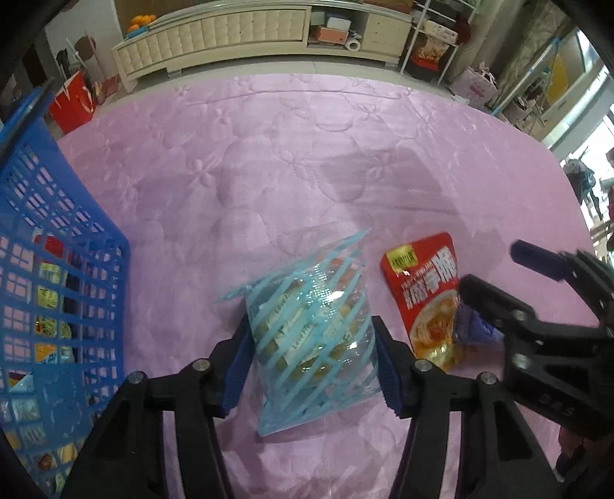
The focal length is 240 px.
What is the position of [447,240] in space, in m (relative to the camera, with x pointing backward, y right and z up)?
(-0.148, 0.098, 0.012)

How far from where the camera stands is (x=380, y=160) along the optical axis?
0.175 metres

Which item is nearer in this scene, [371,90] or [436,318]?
[436,318]

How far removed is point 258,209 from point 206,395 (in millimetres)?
115

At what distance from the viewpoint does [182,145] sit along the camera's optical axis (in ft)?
0.538

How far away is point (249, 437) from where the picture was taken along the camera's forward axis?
10.2 centimetres

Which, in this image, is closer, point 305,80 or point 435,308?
point 435,308

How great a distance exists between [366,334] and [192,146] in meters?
0.189

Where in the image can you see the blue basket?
(57,291)

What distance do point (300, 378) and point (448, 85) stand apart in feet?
5.843

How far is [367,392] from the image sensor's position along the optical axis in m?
0.089

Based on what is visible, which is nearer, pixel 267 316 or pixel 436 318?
pixel 267 316

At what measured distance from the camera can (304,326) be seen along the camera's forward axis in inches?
3.67

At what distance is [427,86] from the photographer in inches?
40.64

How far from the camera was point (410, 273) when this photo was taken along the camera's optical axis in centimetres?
13.7

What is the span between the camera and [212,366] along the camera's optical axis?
0.238ft

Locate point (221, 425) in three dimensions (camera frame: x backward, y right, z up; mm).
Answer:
(-102, -51, -96)

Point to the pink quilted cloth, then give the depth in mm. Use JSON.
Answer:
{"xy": [307, 153], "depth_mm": 169}

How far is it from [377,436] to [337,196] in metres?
0.160
